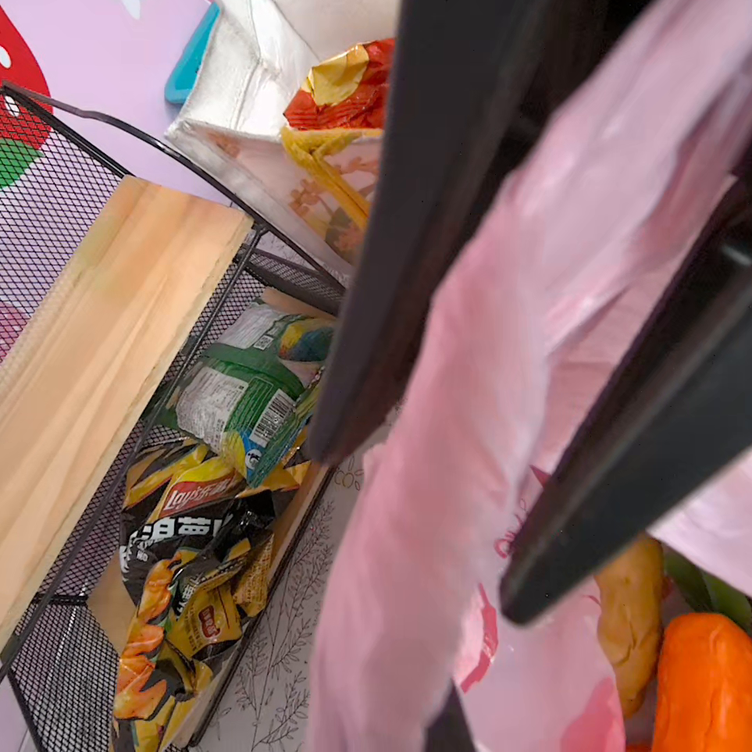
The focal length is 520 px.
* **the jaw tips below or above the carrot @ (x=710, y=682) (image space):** Above.
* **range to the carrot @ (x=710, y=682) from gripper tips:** 0.205 metres.
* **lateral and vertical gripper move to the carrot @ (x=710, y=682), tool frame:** 0.132 metres right, then 0.141 metres down.
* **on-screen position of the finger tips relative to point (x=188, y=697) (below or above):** Above.
